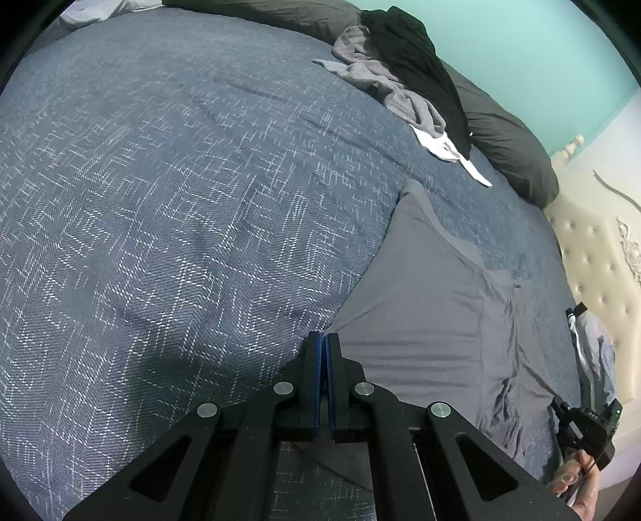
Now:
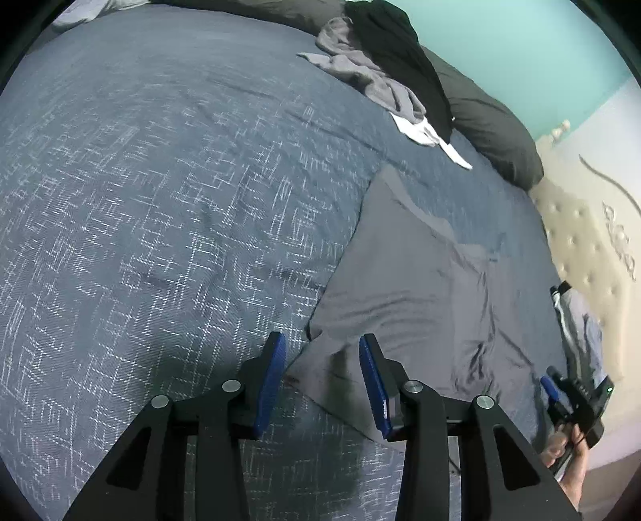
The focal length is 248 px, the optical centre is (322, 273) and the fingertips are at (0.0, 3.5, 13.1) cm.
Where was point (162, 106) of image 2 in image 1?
[160, 104]
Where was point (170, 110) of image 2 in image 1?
[168, 109]
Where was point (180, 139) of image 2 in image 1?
[175, 141]
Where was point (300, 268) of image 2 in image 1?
[314, 306]
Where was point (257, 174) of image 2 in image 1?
[266, 187]
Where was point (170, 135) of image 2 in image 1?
[164, 136]
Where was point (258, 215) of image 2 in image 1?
[264, 237]
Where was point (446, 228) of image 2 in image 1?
[475, 253]
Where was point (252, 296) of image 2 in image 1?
[255, 342]
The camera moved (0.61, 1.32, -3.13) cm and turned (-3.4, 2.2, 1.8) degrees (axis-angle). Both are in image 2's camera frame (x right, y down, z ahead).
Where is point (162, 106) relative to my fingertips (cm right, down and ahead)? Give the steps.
Same point in image 1: (160, 104)
Lens distortion: large, but it mostly cancels out here
Corrected for the turn = (160, 104) rotated by (3.4, -2.2, -1.8) degrees = (133, 82)
Disparity in x = 133 − 162 = -29 px
Pixels from centre = 133 − 322 = -189 px
Depth = (focal length × move right − pixels from centre × move ahead) ÷ disparity = (248 × 0.61 − (-189) × (-3.13)) ÷ (-29) = (151.28 − 591.57) ÷ (-29) = -440.29 ÷ (-29) = 15.2 cm
Right of the camera ≈ -14.7 cm
Down from the camera ≈ -15.4 cm
Offset = (right, down, depth) − fingertips = (-14.7, -15.4, 15.2) − (0.0, 3.5, 13.1) = (-14.7, -18.9, 2.1) cm
Would closing now pinch that exact spot? no
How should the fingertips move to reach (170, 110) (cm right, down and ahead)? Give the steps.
Same point in image 1: (168, 109)
Lens distortion: large, but it mostly cancels out here
Corrected for the turn = (168, 109) rotated by (3.4, -2.2, -1.8) degrees = (142, 88)
Disparity in x = 142 − 170 = -28 px
Pixels from centre = 142 − 322 = -180 px
Depth = (focal length × move right − pixels from centre × move ahead) ÷ disparity = (248 × 0.61 − (-180) × (-3.13)) ÷ (-28) = (151.28 − 563.4) ÷ (-28) = -412.12 ÷ (-28) = 14.7 cm
Right of the camera ≈ -13.0 cm
Down from the camera ≈ -13.9 cm
Offset = (right, down, depth) − fingertips = (-13.0, -13.9, 14.7) − (0.0, 3.5, 13.1) = (-13.0, -17.4, 1.6) cm
Would closing now pinch that exact spot? no
